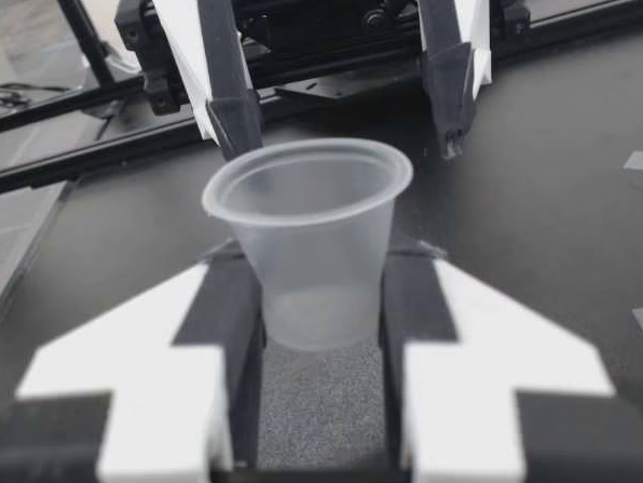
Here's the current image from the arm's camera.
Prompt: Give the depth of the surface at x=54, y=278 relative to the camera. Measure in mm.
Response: Maybe 534 mm.

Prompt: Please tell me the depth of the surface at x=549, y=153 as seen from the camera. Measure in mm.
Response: It's about 468 mm away.

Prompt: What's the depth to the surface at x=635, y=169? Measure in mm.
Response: 427 mm, roughly.

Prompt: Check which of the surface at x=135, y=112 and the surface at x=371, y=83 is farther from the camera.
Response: It's the surface at x=135, y=112.

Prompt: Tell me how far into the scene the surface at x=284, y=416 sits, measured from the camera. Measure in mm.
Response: 344 mm from the camera.

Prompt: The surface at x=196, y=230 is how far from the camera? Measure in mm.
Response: 527 mm, roughly.

